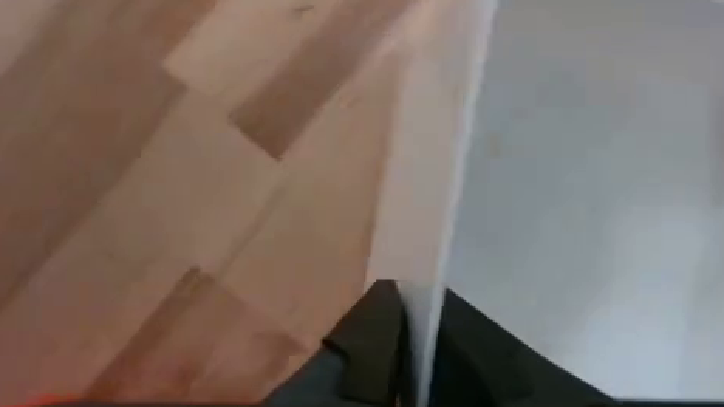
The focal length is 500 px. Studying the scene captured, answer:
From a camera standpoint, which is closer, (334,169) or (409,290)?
(409,290)

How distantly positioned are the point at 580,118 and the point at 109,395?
198 mm

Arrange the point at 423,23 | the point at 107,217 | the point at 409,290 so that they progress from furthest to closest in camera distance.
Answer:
1. the point at 423,23
2. the point at 107,217
3. the point at 409,290

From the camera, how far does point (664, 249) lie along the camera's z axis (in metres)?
0.200

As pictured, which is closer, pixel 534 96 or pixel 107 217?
pixel 107 217

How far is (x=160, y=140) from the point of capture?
167mm

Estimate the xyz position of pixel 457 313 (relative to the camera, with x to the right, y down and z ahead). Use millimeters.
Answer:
(16, 19, 85)

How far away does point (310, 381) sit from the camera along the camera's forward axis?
6.2 centimetres

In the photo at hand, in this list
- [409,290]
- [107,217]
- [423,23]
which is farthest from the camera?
[423,23]

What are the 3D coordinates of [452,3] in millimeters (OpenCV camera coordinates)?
(33, -74, 186)

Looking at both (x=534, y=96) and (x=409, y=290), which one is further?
(x=534, y=96)

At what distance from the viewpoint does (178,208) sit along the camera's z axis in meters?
0.169

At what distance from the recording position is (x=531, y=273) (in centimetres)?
18.7

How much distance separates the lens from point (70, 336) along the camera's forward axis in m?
0.163

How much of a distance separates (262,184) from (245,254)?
0.98 inches

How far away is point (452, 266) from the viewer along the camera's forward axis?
180 millimetres

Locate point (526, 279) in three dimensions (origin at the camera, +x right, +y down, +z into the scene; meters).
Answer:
(0.062, 0.028, 0.186)

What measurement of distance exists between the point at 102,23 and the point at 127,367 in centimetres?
11.3

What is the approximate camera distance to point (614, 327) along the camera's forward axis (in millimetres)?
195

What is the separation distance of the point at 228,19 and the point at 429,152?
83mm

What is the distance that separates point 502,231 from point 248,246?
9.2 centimetres

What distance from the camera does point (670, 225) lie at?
201 mm

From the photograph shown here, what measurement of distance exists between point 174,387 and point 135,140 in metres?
0.085
